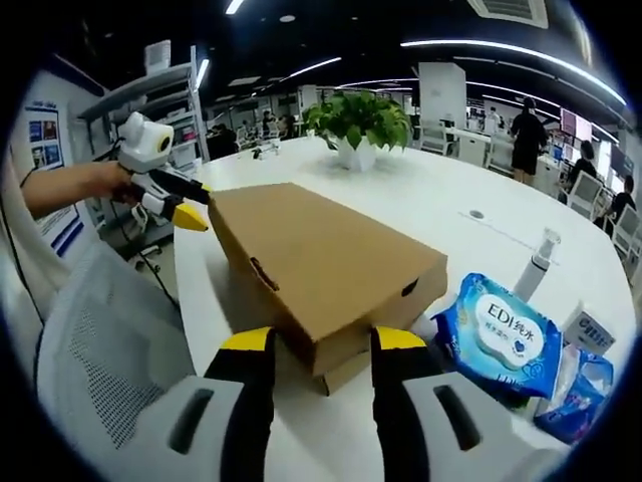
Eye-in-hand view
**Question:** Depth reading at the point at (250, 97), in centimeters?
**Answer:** approx. 529.3 centimetres

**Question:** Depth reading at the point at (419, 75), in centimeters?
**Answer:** approx. 384.7 centimetres

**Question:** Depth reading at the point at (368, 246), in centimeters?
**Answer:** approx. 16.0 centimetres

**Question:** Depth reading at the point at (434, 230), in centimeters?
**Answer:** approx. 37.1 centimetres

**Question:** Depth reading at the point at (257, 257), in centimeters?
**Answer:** approx. 14.0 centimetres

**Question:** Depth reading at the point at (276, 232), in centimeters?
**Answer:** approx. 17.4 centimetres

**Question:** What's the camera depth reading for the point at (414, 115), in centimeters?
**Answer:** approx. 453.1 centimetres

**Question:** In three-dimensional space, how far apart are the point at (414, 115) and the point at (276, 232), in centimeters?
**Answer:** approx. 595.3 centimetres

